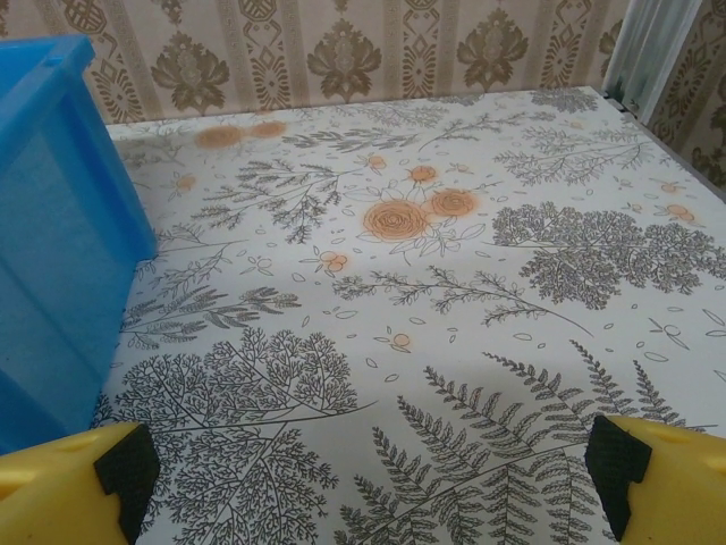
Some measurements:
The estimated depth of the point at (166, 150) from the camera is 352 millimeters.
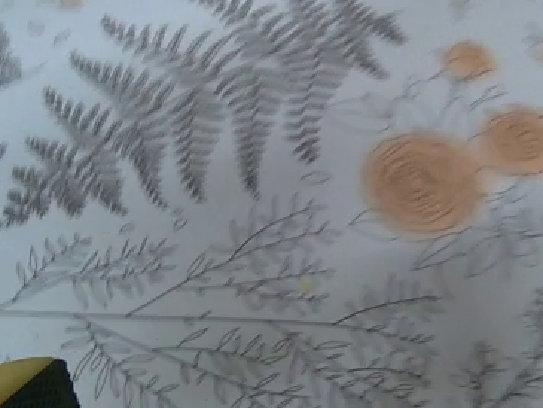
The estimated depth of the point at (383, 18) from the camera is 226 millimeters.
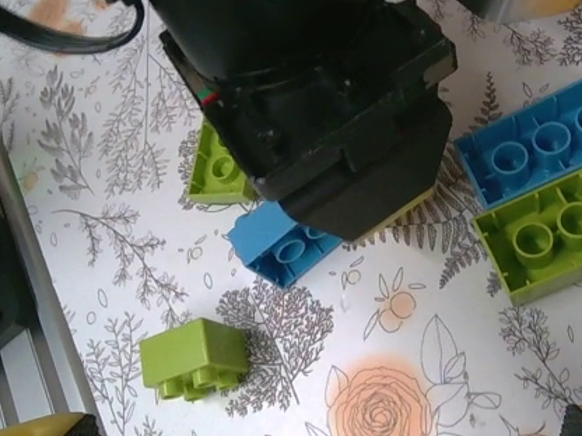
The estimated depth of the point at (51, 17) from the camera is 398 millimeters.
